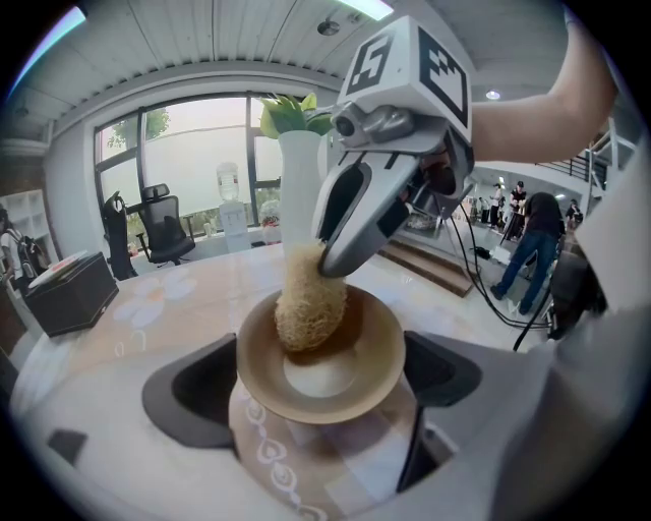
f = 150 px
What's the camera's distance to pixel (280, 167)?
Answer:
218.9 centimeters.
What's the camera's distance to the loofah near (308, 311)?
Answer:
12.7 centimeters.
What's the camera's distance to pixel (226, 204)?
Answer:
155.1 centimeters.
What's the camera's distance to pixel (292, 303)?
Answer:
12.5 centimeters.
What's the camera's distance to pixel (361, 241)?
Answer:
11.0 centimeters.
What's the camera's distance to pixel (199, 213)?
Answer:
193.1 centimeters.
